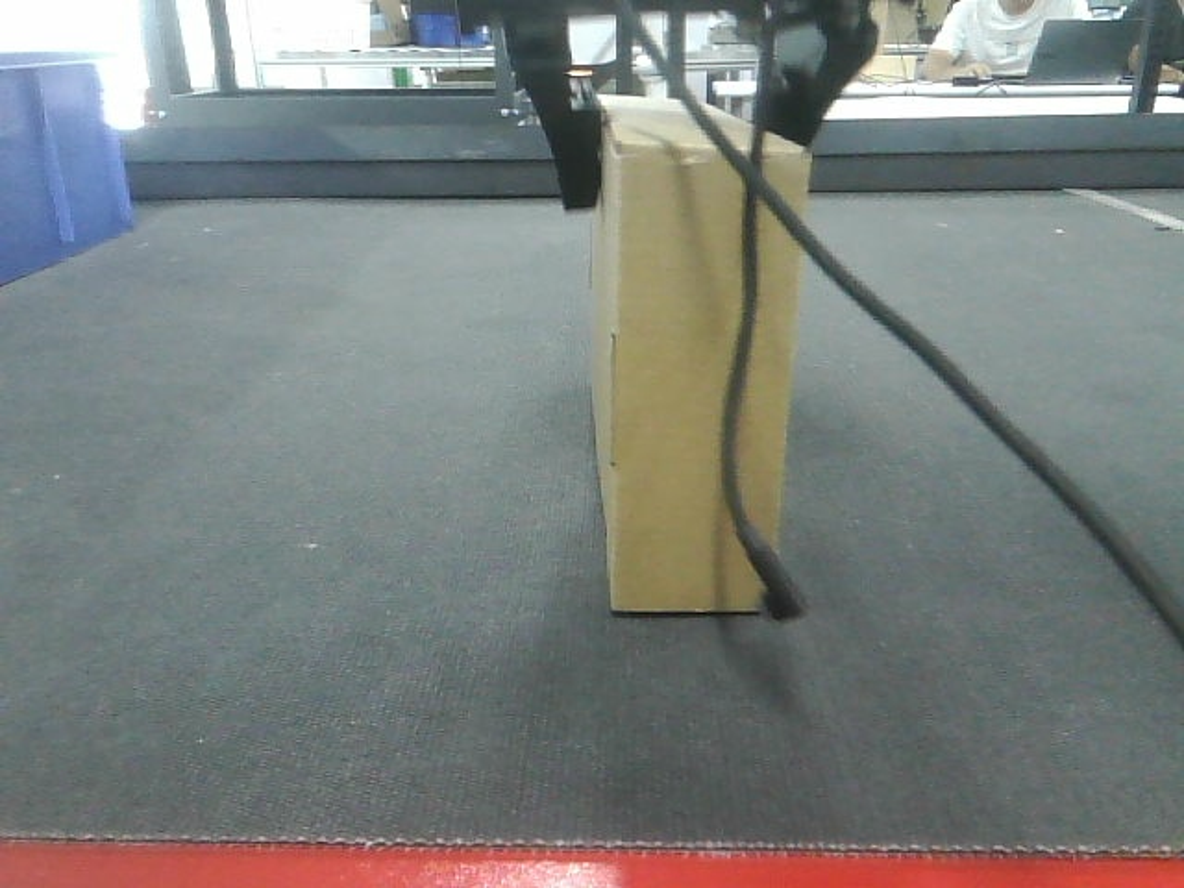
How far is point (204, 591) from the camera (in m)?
0.341
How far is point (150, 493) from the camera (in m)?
0.417
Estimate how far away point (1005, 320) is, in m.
0.630
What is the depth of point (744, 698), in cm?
27.6
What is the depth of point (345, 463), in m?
0.444
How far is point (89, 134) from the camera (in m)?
0.835
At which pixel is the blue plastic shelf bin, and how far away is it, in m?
(65, 178), 0.799 m
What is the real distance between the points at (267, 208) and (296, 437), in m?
0.677
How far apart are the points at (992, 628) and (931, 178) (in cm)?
83.3
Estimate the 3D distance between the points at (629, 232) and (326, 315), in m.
0.472
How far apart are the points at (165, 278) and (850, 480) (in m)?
0.639
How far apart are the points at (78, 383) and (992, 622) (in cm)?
51.1
